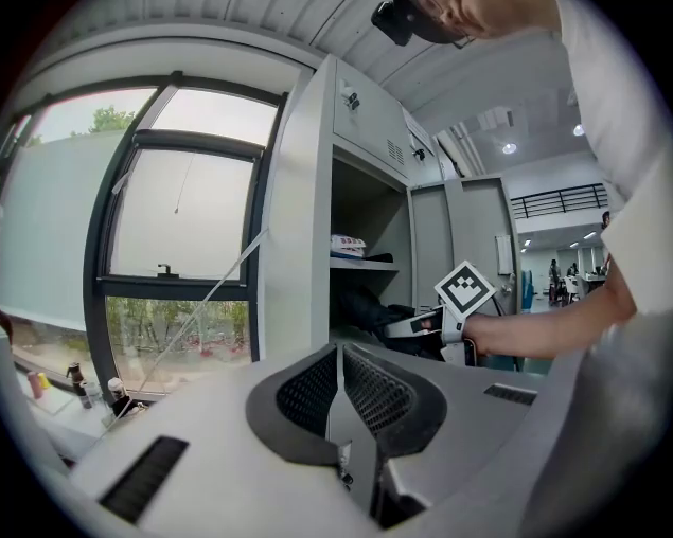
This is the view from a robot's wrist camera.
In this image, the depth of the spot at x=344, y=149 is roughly 26.5cm.
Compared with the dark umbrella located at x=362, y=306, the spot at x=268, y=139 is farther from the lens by 48.1cm.
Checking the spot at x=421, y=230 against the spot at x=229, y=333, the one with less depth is the spot at x=421, y=230.
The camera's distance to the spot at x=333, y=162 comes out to 30.0cm.
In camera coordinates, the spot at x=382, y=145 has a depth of 33.5cm.
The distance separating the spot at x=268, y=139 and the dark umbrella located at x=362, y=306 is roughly 114.3cm.
